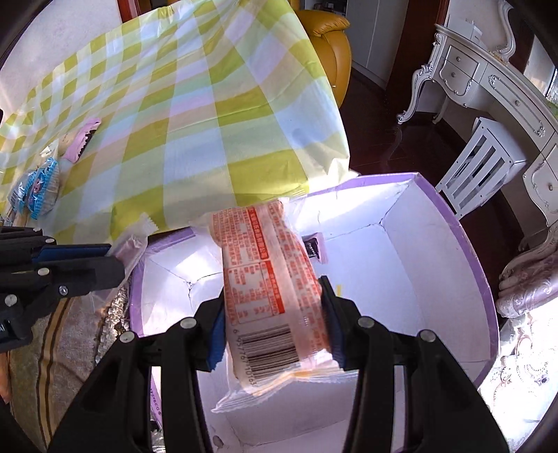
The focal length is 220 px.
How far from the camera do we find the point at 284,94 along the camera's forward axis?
187 mm

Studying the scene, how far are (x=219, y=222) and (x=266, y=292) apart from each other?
4.5 centimetres

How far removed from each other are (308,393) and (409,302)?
0.17m

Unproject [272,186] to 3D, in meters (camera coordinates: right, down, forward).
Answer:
(-0.004, -0.031, 0.156)

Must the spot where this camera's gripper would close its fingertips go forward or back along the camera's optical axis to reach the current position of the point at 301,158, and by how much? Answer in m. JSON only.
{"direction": "forward", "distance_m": 0.036}

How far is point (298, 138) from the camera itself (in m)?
0.18

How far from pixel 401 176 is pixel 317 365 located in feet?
0.65

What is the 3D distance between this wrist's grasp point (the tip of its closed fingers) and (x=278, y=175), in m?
0.08

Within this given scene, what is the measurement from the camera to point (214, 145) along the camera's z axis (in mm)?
175

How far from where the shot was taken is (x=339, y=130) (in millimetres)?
162

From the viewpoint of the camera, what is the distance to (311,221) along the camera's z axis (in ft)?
0.76

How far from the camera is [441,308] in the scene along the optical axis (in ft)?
0.65

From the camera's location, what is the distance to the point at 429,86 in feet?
2.98

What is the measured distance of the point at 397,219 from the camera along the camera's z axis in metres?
0.25

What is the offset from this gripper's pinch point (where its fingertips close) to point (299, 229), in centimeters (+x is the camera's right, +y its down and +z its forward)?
(2.2, -3.6, 11.1)

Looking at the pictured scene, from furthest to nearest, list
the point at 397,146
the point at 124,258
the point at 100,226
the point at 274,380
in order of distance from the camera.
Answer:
1. the point at 397,146
2. the point at 100,226
3. the point at 124,258
4. the point at 274,380

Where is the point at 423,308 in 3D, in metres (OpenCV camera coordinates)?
(0.196, 0.106, 0.227)

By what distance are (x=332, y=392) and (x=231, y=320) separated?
0.20 meters

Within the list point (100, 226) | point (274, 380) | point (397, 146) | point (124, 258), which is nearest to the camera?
point (274, 380)

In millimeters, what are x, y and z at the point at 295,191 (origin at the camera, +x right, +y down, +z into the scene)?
(13, -29, 160)

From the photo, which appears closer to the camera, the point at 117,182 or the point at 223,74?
the point at 117,182

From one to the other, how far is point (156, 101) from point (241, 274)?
28.7 centimetres

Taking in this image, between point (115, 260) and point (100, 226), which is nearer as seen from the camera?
point (115, 260)

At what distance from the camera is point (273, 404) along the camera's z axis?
184 mm

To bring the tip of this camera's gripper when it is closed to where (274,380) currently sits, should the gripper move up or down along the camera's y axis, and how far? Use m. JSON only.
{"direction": "down", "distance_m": 0.027}

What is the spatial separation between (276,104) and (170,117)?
0.403ft

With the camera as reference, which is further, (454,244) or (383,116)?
(383,116)
